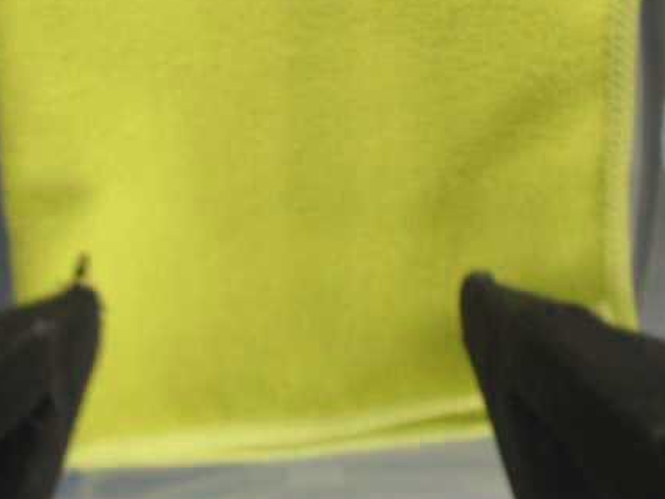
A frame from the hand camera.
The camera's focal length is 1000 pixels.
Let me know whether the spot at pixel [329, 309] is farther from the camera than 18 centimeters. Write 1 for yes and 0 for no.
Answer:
1
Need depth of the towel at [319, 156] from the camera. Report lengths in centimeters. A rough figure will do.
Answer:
About 23 centimeters.
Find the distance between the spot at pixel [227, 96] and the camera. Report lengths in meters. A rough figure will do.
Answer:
About 0.23 meters.
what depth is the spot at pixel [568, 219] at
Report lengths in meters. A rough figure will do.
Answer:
About 0.23 meters.
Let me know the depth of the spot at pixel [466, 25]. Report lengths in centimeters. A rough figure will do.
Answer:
About 22 centimeters.
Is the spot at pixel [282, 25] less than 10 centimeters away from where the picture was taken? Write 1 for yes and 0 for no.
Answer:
0
